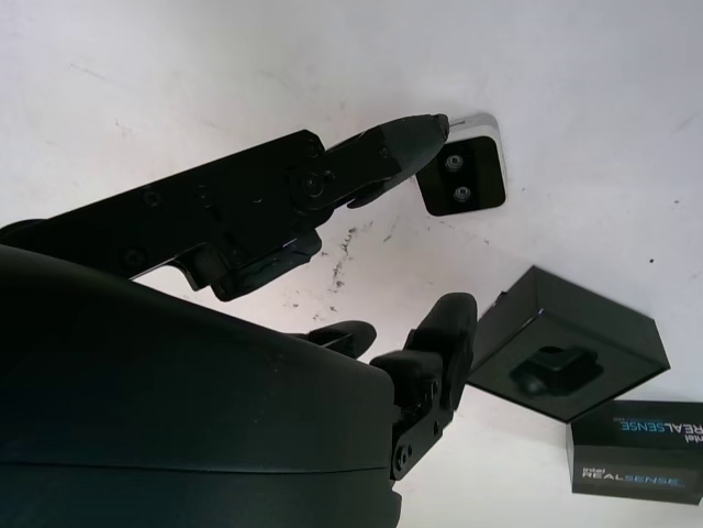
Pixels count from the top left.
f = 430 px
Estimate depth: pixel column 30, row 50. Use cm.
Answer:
The depth is 23.7 cm.
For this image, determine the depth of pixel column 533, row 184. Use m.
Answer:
Roughly 0.225 m from the viewpoint.
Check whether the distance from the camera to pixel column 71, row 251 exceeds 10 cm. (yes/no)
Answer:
no
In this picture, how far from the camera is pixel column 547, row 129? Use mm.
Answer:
The camera is 204 mm from pixel column 547, row 129.
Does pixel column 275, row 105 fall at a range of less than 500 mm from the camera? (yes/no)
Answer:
yes
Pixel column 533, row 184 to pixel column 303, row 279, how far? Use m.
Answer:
Just about 0.170 m.
